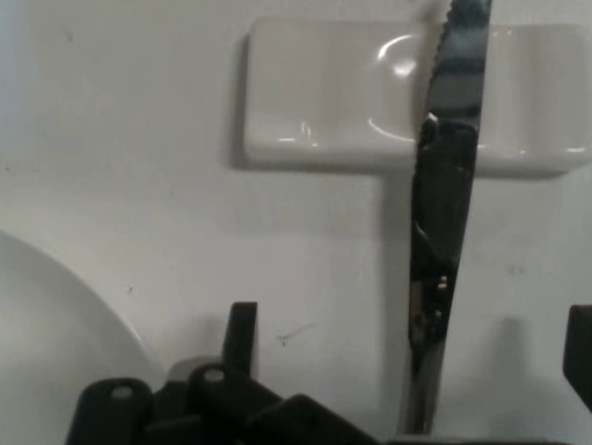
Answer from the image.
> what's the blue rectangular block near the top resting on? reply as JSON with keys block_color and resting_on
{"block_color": "white, not blue", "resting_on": "white surface"}
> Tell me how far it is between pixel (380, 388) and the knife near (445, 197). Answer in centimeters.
6.3 centimeters
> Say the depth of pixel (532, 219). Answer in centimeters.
22.3 centimeters
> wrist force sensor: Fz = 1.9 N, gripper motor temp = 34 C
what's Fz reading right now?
1.9 N
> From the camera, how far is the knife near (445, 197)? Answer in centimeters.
20.8 centimeters
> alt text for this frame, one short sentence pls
A shiny metal knife leaning on a glossy white rest, seen from a gripper camera.
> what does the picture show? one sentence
A serrated metal knife lies across a glossy white rectangular rest on a white surface, with part of a round white dish at left and black gripper parts along the bottom and right edge.
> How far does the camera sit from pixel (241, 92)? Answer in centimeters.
22.2 centimeters
